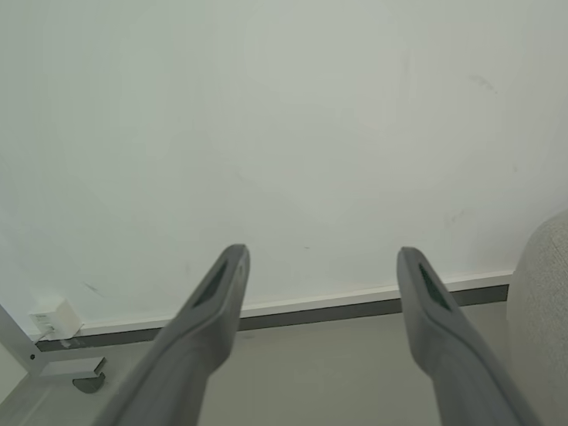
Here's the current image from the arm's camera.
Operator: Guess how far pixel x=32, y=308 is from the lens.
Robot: I'd say 1030 millimetres.
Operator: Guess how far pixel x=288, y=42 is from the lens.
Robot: I'd say 581 millimetres.
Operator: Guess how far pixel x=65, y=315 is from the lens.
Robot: I'd say 975 millimetres.
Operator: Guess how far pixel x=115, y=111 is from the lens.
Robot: I'd say 705 millimetres.
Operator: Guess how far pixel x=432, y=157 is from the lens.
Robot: I'd say 607 millimetres.
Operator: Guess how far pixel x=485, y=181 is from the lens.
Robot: I'd say 603 millimetres.
